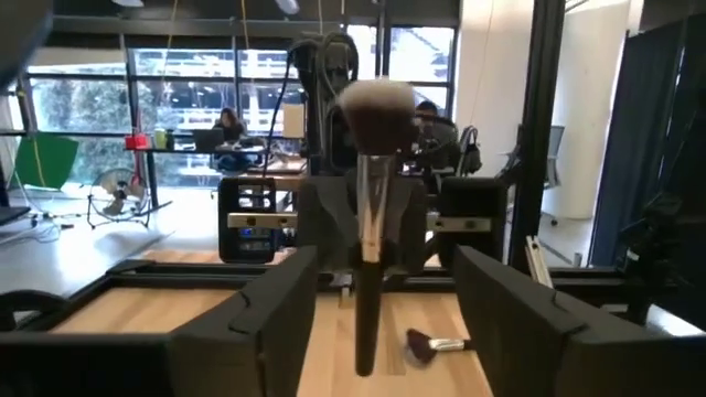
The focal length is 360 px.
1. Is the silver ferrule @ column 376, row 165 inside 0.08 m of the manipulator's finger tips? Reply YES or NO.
YES
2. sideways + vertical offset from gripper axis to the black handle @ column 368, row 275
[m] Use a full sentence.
In the end effector's frame, pointing the fingers straight at the black handle @ column 368, row 275 calls for a shift of 0.004 m left and 0.030 m down.
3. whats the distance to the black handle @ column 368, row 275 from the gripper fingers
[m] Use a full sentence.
From the end effector fingertips to the black handle @ column 368, row 275 it is 0.052 m.
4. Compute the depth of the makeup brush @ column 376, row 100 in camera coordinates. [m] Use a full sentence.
The range from the camera to the makeup brush @ column 376, row 100 is 0.137 m.
